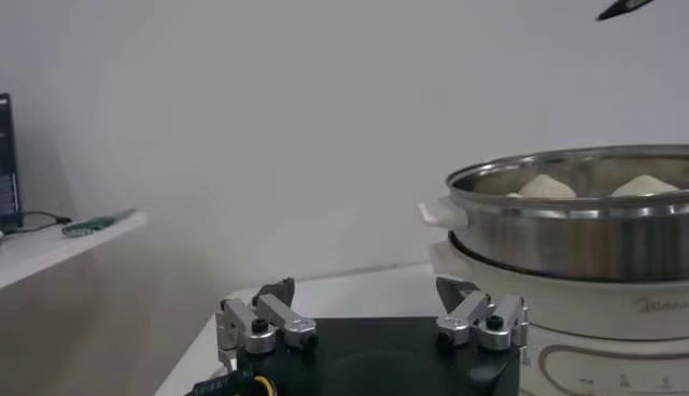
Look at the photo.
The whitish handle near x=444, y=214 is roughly 5 cm across.
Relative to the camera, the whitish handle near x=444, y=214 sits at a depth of 39 cm.
